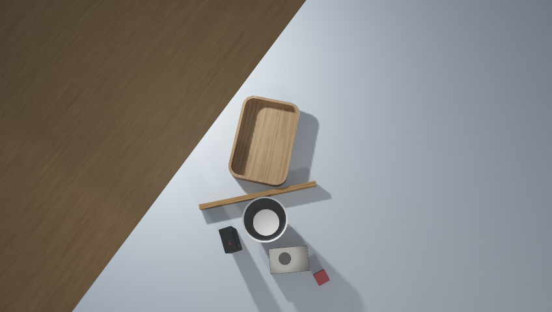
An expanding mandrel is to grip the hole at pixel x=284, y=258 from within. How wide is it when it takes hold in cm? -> 2.4 cm
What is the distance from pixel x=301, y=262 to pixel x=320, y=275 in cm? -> 4.4 cm
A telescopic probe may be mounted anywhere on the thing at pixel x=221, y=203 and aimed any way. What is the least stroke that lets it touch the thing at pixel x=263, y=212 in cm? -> 1.8 cm
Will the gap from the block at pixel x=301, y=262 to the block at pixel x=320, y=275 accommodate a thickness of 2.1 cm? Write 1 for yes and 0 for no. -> 0
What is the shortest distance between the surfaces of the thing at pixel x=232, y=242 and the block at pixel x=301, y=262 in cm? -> 5.2 cm
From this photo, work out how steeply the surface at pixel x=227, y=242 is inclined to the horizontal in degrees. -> 0°
